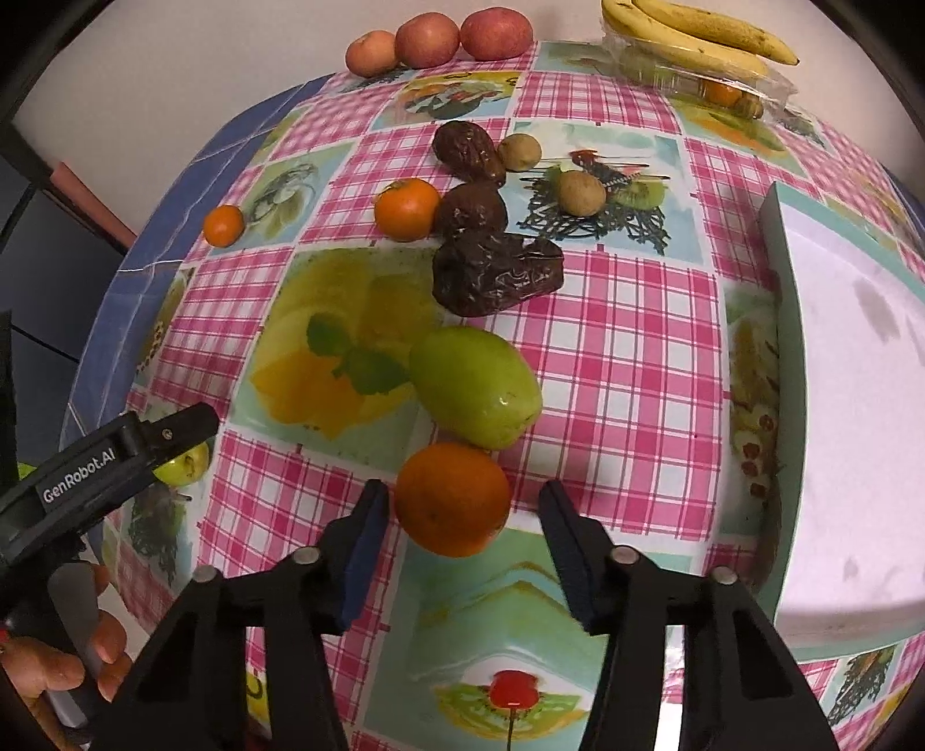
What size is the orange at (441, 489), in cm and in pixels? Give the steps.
True size ~ 3.8 cm
Opposite edges: (407, 459), (494, 536)
Size in pixels = sqrt((494 - 407)**2 + (536 - 459)**2) = 116 px
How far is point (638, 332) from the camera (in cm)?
13.8
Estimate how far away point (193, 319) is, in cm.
21.3
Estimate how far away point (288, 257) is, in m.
0.200
